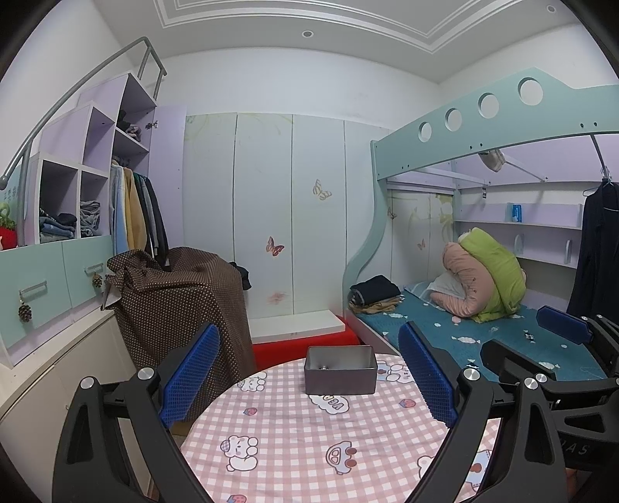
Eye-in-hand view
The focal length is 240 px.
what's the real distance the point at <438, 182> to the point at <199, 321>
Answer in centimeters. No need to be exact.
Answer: Going straight from the point at <438, 182> to the point at <199, 321> covers 210 cm.
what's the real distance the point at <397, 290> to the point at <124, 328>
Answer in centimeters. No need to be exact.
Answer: Going straight from the point at <397, 290> to the point at <124, 328> covers 162 cm.
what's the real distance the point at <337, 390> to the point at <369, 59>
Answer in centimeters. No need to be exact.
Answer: Going straight from the point at <337, 390> to the point at <369, 59> covers 248 cm.
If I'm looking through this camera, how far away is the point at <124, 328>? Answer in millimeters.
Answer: The distance between the lens and the point at <124, 328> is 749 mm.
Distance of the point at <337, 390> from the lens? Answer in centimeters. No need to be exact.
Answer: From the lens, the point at <337, 390> is about 43 cm away.
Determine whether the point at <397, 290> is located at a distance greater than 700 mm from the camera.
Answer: Yes
